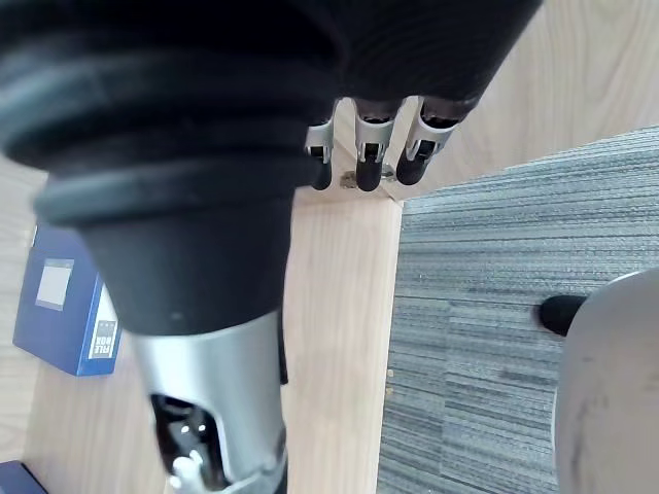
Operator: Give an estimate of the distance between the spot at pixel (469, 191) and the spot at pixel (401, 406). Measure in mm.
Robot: 474 mm
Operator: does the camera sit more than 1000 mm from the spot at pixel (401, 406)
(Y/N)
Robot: N
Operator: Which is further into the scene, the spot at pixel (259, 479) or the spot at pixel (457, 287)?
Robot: The spot at pixel (457, 287)
